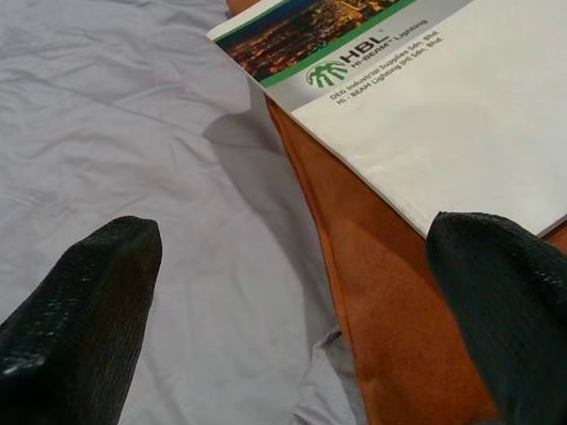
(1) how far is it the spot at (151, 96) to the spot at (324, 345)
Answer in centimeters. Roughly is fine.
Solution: About 31 centimetres.
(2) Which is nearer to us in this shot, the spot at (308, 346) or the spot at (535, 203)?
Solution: The spot at (535, 203).
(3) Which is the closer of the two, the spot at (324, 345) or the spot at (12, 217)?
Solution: The spot at (324, 345).
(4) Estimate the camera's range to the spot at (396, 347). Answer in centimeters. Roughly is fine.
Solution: About 19 centimetres.
